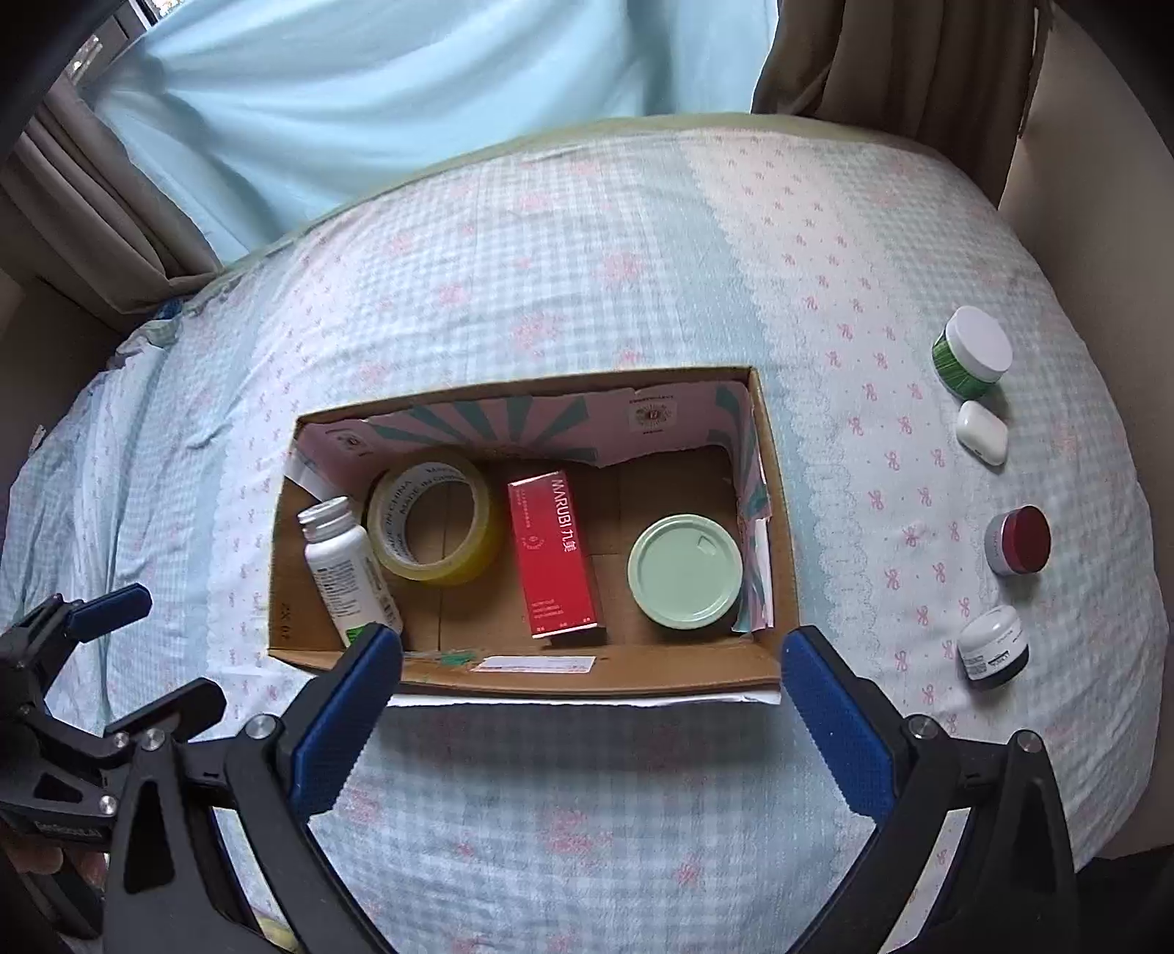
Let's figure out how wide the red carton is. 4.2 centimeters.
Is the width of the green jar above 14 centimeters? No.
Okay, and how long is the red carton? 10.2 centimeters.
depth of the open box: 19.7 centimeters.
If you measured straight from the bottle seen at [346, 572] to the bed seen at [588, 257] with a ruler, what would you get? 33.2 centimeters.
